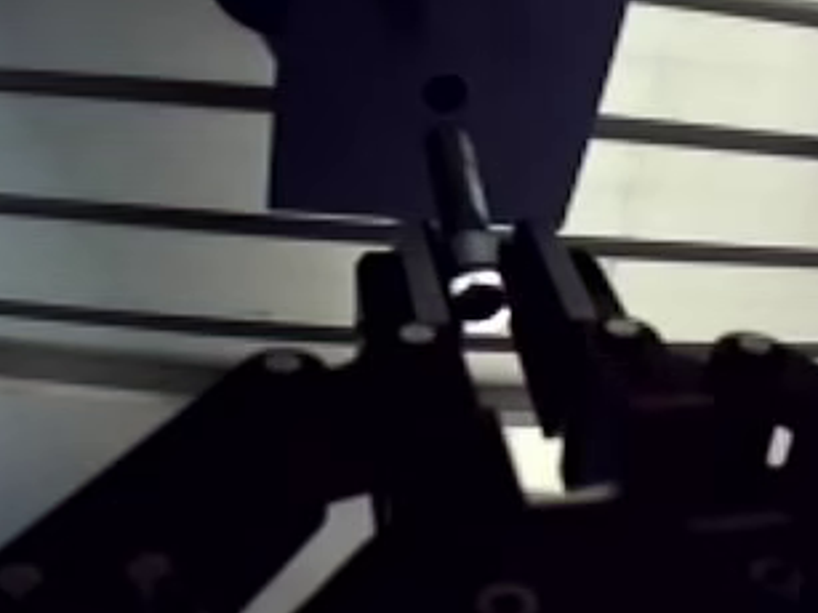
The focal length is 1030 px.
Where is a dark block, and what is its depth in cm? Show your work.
Location: (369, 1)
Opposite edges: (283, 18), (615, 47)
Span in pixels = √((615 - 283)² + (47 - 18)²) = 333 px
Real span ≈ 7.4 cm
Distance = focal length × real span / span in pixels = 1030 × 7.4 / 333 = 22.9 cm
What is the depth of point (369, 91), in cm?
22.7
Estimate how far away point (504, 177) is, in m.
0.240
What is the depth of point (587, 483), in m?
0.132
